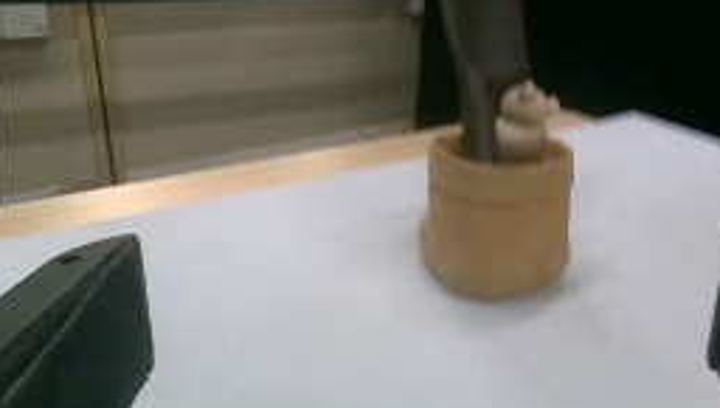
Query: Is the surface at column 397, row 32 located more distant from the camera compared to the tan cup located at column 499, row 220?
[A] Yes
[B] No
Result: A
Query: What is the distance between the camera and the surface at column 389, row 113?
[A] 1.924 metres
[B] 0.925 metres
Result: A
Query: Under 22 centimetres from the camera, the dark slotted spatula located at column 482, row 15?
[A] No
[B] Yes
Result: A
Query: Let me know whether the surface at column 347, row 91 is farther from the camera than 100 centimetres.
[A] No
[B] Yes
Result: B
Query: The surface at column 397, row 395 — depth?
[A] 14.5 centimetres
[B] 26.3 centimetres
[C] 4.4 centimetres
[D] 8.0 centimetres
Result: B
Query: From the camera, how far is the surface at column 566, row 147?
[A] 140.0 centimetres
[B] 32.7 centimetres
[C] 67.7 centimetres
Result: B
